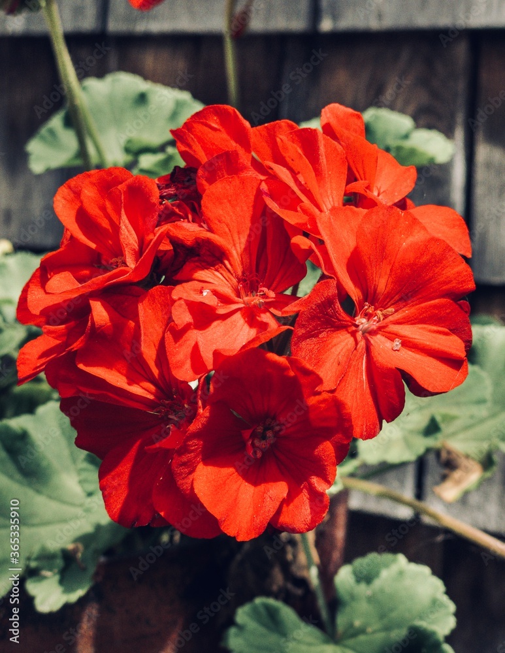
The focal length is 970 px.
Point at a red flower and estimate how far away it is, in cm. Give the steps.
Position in the image: (130, 411)
Endpoints: (109, 305), (154, 525)
Size in the image = sqrt((154 - 109)^2 + (525 - 305)^2) = 225 px
True size: about 4.9 cm
Distance = focal length * true size / size in the image = 970 * 4.9 / 225 = 21.1 cm
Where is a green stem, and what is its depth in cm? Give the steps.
Position in the image: (317, 585)
Endpoints: (302, 533), (331, 637)
Size in the image = sqrt((331 - 302)^2 + (637 - 533)^2) = 108 px
True size: about 3.2 cm
Distance = focal length * true size / size in the image = 970 * 3.2 / 108 = 28.7 cm
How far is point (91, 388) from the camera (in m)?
0.211
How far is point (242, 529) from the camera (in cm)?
19.9
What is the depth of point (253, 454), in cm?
20.5
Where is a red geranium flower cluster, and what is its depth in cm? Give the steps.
Position in the image: (246, 320)
Endpoints: (76, 441), (449, 209)
Size in the image = sqrt((449 - 76)^2 + (441 - 209)^2) = 439 px
True size: about 9.5 cm
Distance = focal length * true size / size in the image = 970 * 9.5 / 439 = 21.0 cm
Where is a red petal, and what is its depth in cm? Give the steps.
Position in the image: (131, 482)
Endpoints: (125, 525), (138, 439)
Size in the image = sqrt((138 - 125)^2 + (525 - 439)^2) = 87 px
True size: about 1.9 cm
Distance = focal length * true size / size in the image = 970 * 1.9 / 87 = 21.2 cm
